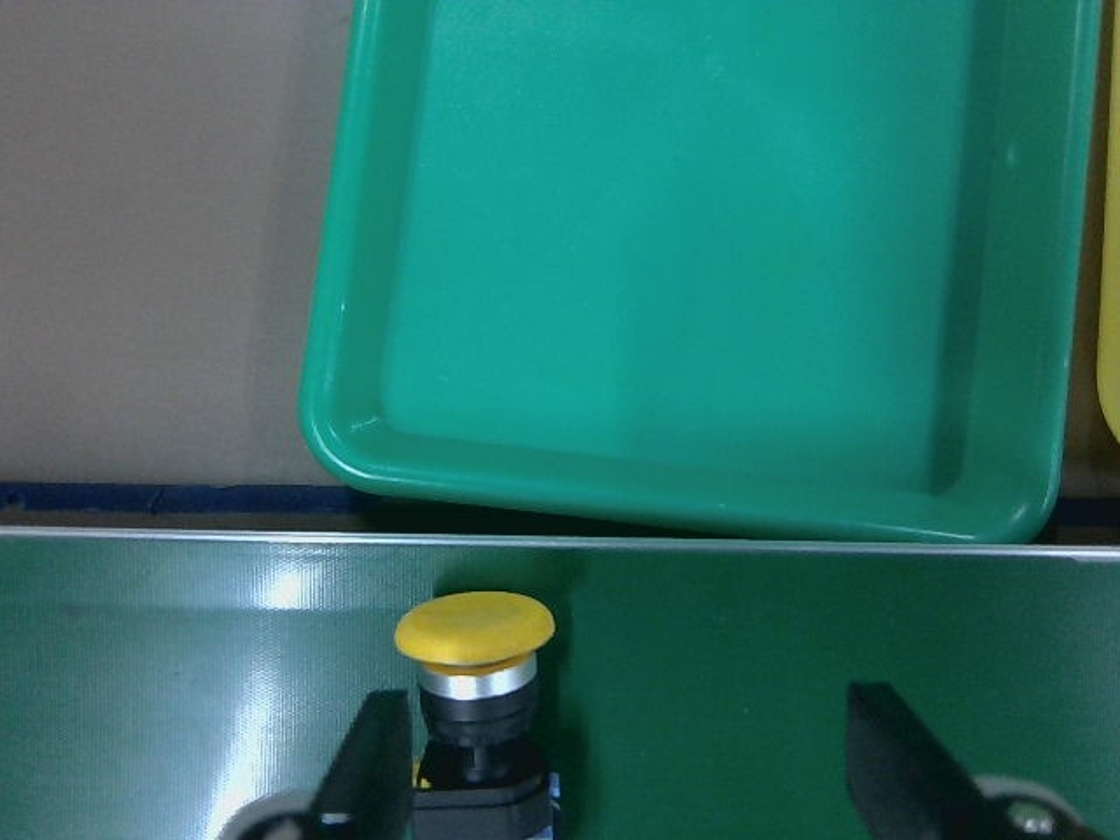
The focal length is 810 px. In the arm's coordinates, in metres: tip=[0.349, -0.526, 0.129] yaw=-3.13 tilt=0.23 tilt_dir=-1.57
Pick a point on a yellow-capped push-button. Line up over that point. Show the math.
Yellow-capped push-button: at (468, 630)
Going straight down, the gripper lands at: (608, 660)
Offset right in the picture ≈ -0.035 m
Offset up in the picture ≈ 0.011 m
Picture right, in the arm's axes = (cos(yaw), sin(yaw)) = (cos(-3.13), sin(-3.13)) = (-1.000, -0.012)
Picture up, in the arm's axes = (-sin(yaw), cos(yaw)) = (0.012, -1.000)
Move = offset right · picture right + offset up · picture up = -0.035 · (-1.000, -0.012) + 0.011 · (0.012, -1.000) = (0.035, -0.011) m
Target = tip + move = (0.349, -0.526) + (0.035, -0.011) = (0.384, -0.537) m
Distance to move = √(0.035² + (-0.011)²) = 0.037 m
Already lined up (within 0.02 m)? 0.037 ≥ 0.02, so no
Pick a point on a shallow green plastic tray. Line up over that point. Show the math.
Shallow green plastic tray: at (702, 263)
Going straight down, the gripper lands at: (608, 660)
Offset right in the picture ≈ 0.039 m
Offset up in the picture ≈ 0.128 m
Picture right, in the arm's axes = (cos(yaw), sin(yaw)) = (cos(-3.13), sin(-3.13)) = (-1.000, -0.012)
Picture up, in the arm's axes = (-sin(yaw), cos(yaw)) = (0.012, -1.000)
Move = offset right · picture right + offset up · picture up = 0.039 · (-1.000, -0.012) + 0.128 · (0.012, -1.000) = (-0.037, -0.128) m
Target = tip + move = (0.349, -0.526) + (-0.037, -0.128) = (0.312, -0.654) m
Distance to move = √((-0.037)² + (-0.128)²) = 0.133 m
Already lined up (within 0.02 m)? 0.133 ≥ 0.02, so no
